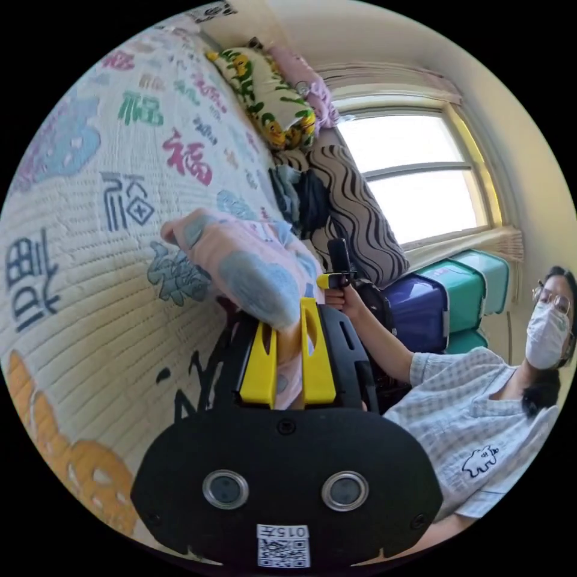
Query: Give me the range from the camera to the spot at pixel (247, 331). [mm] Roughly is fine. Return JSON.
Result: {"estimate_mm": 91}
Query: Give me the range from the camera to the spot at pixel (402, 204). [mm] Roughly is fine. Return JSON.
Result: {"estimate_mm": 1213}
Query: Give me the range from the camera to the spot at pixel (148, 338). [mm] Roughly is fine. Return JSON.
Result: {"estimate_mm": 117}
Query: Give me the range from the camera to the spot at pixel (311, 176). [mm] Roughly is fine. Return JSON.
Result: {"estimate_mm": 726}
